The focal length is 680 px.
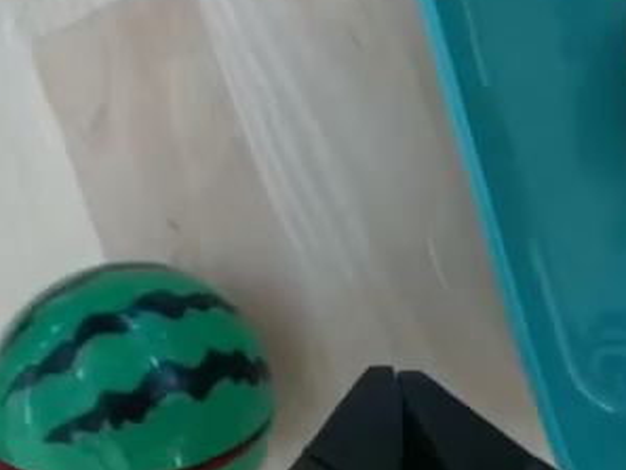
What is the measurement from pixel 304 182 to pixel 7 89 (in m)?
0.09

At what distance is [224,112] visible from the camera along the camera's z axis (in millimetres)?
183

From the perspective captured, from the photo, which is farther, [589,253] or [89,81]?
[89,81]

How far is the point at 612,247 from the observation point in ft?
0.53

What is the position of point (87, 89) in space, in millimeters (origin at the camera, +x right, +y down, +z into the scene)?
(-61, -39, 190)

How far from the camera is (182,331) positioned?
5.20 inches

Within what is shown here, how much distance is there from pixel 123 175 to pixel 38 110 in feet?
0.10

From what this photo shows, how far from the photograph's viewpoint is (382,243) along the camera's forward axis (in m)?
0.17

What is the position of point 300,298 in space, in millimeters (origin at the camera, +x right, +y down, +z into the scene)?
(-3, 16, 175)

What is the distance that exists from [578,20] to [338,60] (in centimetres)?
5.9

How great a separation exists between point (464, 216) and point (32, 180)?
11.7 cm

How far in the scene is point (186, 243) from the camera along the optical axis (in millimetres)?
182

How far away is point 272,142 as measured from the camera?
0.18 meters

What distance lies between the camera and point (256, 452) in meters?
0.14

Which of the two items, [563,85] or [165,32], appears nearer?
[563,85]

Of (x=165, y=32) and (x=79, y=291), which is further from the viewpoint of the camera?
(x=165, y=32)

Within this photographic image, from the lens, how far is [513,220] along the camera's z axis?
165 millimetres
